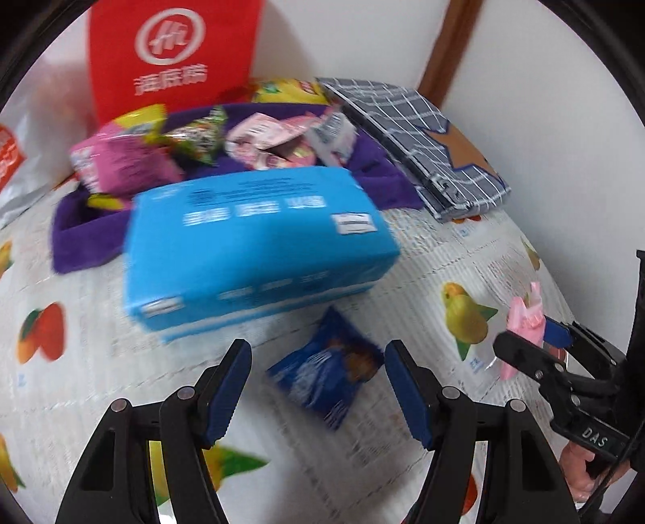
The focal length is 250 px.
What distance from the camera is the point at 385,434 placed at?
13.1 centimetres

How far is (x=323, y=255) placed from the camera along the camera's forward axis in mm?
127

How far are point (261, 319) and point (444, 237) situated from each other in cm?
21.1

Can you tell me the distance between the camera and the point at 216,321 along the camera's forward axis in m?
0.134

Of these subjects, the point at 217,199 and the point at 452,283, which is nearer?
the point at 217,199

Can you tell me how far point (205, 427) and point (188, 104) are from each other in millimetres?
363

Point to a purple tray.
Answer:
[80, 237]

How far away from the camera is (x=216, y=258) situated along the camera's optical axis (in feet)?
0.365

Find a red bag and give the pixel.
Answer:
(173, 52)

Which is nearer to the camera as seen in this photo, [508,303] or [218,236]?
[218,236]

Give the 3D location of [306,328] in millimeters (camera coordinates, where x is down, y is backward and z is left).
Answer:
(32, -164, 8)

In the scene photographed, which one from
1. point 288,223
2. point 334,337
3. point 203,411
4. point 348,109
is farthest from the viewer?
point 348,109

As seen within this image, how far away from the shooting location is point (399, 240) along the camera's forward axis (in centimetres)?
23.0

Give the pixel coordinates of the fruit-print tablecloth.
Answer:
(80,363)

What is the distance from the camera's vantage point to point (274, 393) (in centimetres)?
13.7

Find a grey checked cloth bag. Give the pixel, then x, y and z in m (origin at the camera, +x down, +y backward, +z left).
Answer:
(419, 137), at (-0.244, -0.347, -0.174)

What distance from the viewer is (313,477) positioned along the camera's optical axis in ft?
0.361

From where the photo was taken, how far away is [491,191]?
313 mm

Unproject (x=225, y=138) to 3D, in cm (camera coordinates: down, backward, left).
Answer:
(-15.6, -22.7, 10.2)

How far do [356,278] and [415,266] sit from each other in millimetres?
92

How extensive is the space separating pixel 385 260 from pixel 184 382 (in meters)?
0.143

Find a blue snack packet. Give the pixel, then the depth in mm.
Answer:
(326, 380), 135 mm

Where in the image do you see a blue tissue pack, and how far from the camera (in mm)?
(253,246), 119 mm
